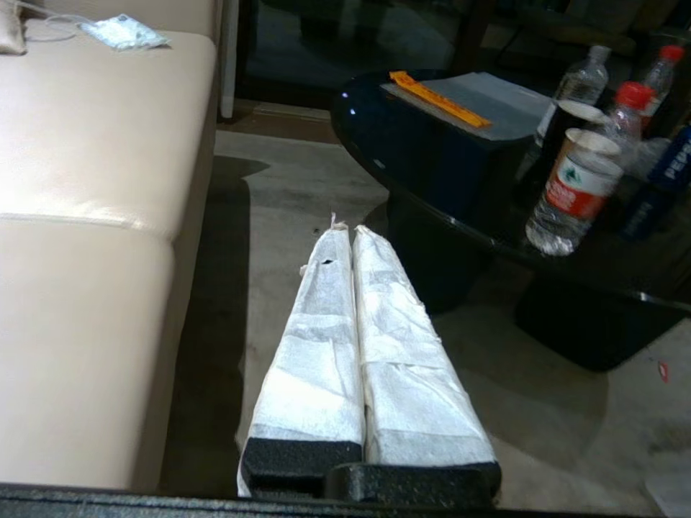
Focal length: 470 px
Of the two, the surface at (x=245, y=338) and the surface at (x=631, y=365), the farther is the surface at (x=631, y=365).
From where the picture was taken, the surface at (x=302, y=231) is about 133.1cm away.
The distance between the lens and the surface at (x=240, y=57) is 189.7cm.
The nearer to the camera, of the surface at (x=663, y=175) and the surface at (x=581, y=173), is the surface at (x=581, y=173).
